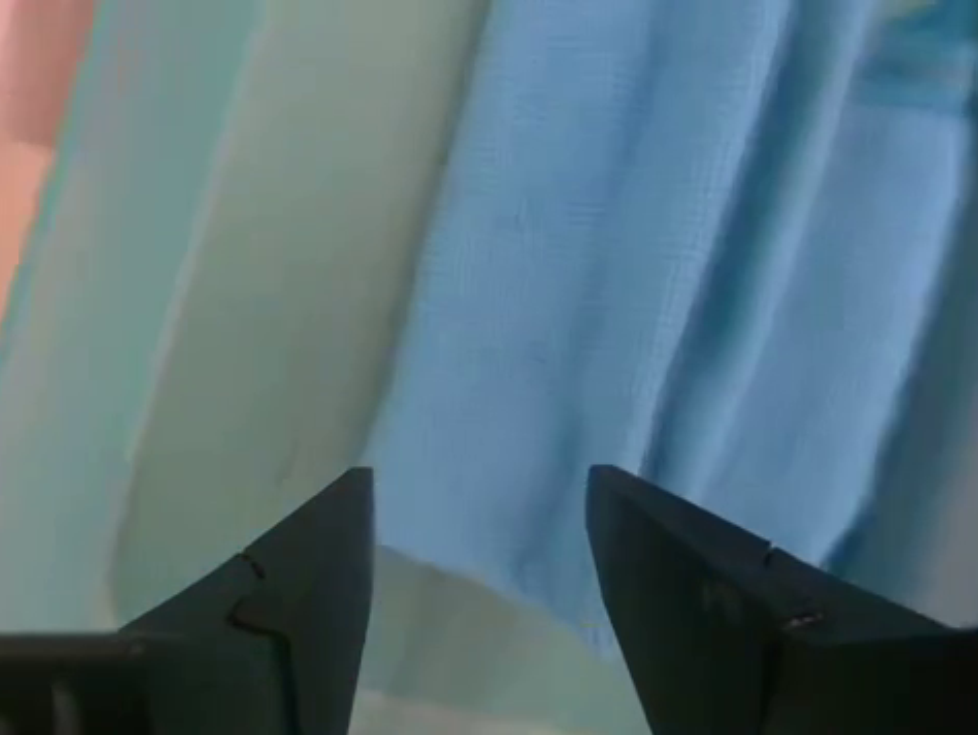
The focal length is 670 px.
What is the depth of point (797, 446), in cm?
14.4
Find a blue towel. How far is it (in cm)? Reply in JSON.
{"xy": [683, 240], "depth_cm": 12.5}
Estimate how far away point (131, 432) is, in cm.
15.7
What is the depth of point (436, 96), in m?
0.16
